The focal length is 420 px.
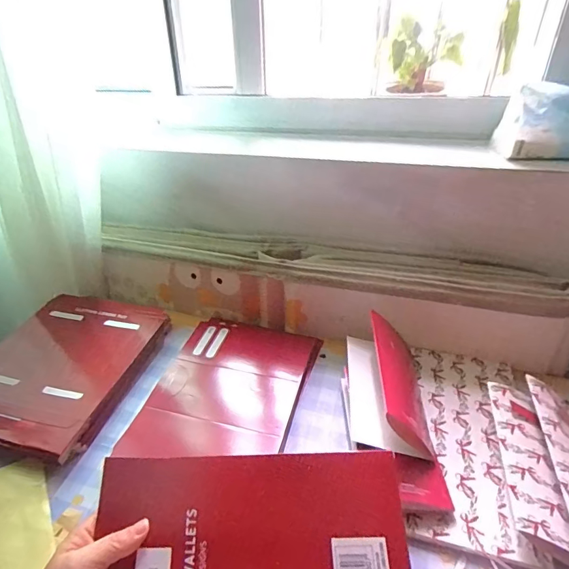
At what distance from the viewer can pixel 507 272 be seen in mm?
578

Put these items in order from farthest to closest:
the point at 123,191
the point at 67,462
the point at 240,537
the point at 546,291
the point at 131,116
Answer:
the point at 131,116 > the point at 123,191 > the point at 546,291 > the point at 67,462 > the point at 240,537

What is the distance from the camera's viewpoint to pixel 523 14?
0.842m

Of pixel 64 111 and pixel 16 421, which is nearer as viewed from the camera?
pixel 16 421

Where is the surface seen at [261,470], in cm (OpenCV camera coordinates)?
(-1.9, 15.3, 33.5)

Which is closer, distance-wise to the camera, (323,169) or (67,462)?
(67,462)

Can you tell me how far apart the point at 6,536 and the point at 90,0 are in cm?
66.2

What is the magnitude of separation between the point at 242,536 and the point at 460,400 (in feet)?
1.045

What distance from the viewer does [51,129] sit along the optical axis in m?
0.574

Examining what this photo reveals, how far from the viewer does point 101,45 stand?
62.7cm

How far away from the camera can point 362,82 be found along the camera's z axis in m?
0.942

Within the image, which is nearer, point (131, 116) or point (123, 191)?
point (123, 191)

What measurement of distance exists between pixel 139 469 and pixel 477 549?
301 millimetres

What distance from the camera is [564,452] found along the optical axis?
399 millimetres

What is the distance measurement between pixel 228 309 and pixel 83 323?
22.0 cm

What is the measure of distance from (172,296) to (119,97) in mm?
325

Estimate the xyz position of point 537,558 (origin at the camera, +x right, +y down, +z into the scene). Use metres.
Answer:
(0.216, 0.236, 0.362)

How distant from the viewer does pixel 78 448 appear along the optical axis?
44.6 centimetres

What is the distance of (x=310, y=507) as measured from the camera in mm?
325

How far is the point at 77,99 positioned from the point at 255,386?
1.570 feet

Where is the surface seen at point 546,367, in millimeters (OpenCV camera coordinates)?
(329, 108, 553)

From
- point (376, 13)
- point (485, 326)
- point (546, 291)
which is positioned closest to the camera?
point (546, 291)

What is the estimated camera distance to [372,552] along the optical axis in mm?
305
